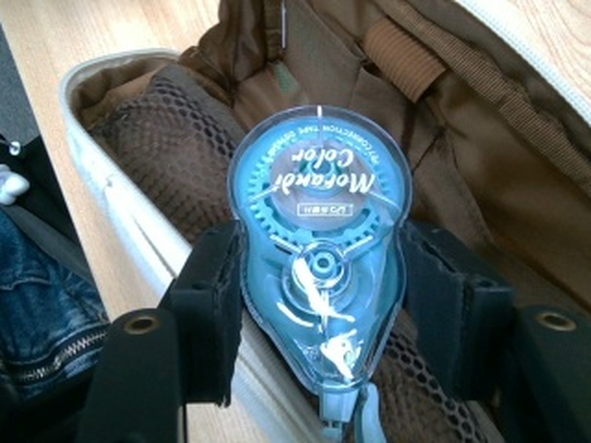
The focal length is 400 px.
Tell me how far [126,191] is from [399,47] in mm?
91

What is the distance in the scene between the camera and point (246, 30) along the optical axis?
17.5 centimetres

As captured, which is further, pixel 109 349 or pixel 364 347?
pixel 364 347

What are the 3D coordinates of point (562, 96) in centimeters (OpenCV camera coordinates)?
(5.8, -2.7, 8.8)

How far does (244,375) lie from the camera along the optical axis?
0.303 feet

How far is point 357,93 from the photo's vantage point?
160mm

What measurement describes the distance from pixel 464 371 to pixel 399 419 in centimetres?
6.8

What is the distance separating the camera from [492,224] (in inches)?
5.48

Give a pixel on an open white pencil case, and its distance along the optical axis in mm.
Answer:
[146, 240], 120 mm

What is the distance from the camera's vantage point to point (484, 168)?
0.419ft

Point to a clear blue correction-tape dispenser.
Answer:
[316, 250]

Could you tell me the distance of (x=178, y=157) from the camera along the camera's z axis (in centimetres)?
14.2

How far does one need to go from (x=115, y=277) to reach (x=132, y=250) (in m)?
0.09

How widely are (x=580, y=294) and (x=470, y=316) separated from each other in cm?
7.7

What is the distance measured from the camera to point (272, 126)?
103mm

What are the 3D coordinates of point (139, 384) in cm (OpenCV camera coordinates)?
(-2.1, 2.2, 5.2)

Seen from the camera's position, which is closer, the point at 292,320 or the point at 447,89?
the point at 292,320

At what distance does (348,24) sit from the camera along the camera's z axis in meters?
0.13

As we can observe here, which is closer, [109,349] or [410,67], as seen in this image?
[109,349]
